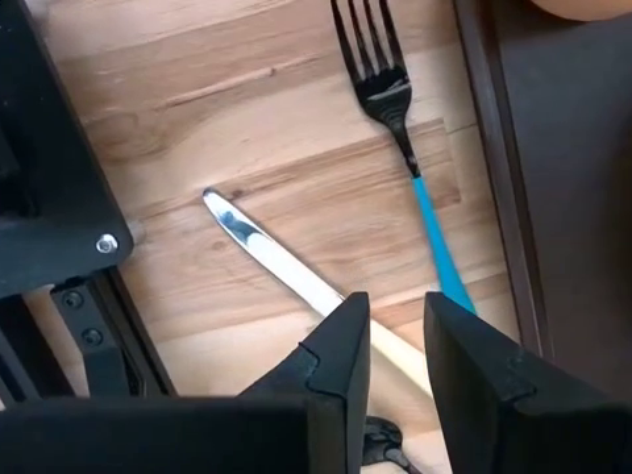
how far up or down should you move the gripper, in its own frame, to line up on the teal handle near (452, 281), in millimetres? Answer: Down: 42mm
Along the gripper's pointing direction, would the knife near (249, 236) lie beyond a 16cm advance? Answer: No
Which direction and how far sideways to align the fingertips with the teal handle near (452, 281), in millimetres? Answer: Right: 37mm
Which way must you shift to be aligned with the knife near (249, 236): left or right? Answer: Left
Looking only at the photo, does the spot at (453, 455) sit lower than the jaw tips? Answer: Yes
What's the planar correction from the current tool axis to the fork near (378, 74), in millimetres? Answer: Left: 3mm; up: 61mm
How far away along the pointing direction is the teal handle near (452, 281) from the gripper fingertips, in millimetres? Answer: Around 109mm
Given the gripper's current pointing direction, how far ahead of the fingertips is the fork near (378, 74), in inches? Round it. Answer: Around 5in
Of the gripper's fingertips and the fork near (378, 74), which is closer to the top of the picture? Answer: The fork near (378, 74)
